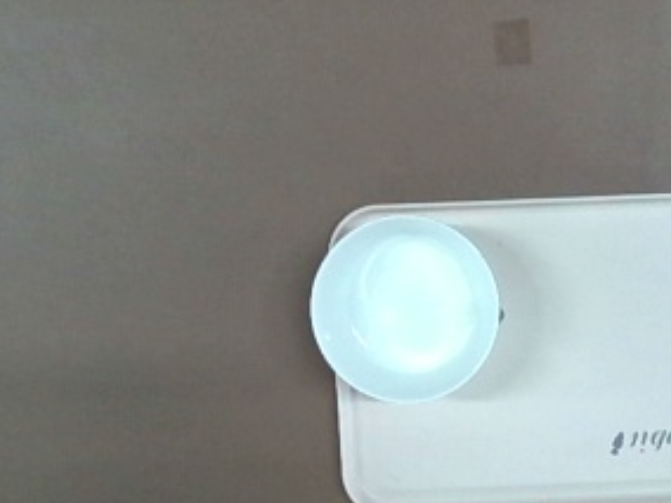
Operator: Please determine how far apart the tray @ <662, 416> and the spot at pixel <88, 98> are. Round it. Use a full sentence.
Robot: The distance from the tray @ <662, 416> to the spot at pixel <88, 98> is 18 inches.
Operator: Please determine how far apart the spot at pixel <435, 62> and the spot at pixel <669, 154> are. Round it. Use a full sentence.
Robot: The distance from the spot at pixel <435, 62> to the spot at pixel <669, 154> is 7 inches.
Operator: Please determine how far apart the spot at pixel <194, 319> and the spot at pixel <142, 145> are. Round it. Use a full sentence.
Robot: The distance from the spot at pixel <194, 319> to the spot at pixel <142, 145> is 5 inches.
